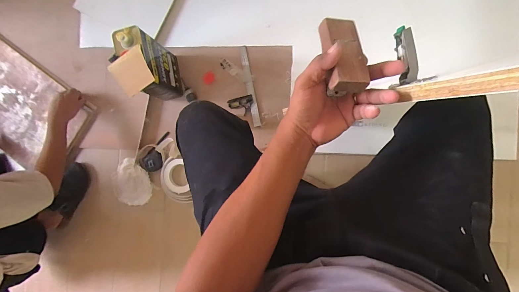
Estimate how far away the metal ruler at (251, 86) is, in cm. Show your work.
Edges: (241, 46), (257, 127)
Actual size ~ 30.2 cm
Apparent size = sqrt((257 - 241)**2 + (127 - 46)**2) = 83 px
Focal length ~ 260 px
Distance from the camera = focal length * actual size / apparent size = 260 * 30.2 / 83 = 94.6 cm
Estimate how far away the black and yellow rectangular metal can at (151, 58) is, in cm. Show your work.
Edges: (111, 36), (184, 92)
Actual size ~ 30.8 cm
Apparent size = sqrt((184 - 111)**2 + (92 - 36)**2) = 92 px
Distance from the camera = focal length * actual size / apparent size = 260 * 30.8 / 92 = 87.0 cm
